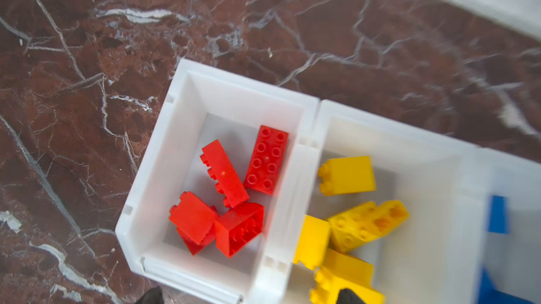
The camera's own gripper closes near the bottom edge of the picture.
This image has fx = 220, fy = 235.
- What lateral offset do the fingertips have to make up to be aligned with the small yellow lego seen at (355,273)?
(A) left: 98 mm (B) right: 98 mm
- B
- From the tips of the fingers, how far is it to the red lego seen at (214,158)?
(A) 141 mm (B) 65 mm
- A
- How far does the TCP still need to travel forward to reach the level of the yellow lego brick seen at (346,175)?
(A) 259 mm (B) 123 mm
- B
- Left or right: which way must the jaws travel to line up with the yellow lego brick seen at (346,175)?
(A) right (B) left
- A
